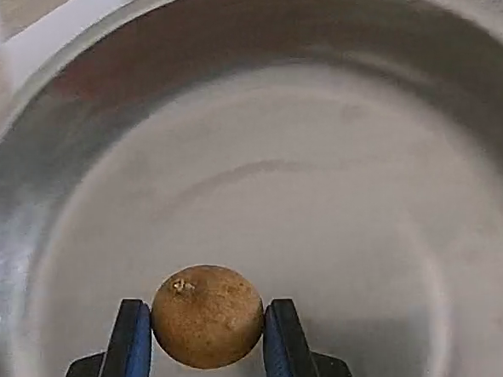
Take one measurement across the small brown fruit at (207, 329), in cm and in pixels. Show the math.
Real size ≈ 2.5 cm
Edge pixels: (207, 265), (207, 370)
Size in pixels = 370 - 265 = 105 px
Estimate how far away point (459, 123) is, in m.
0.151
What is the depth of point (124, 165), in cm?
19.4
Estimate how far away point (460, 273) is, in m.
0.143
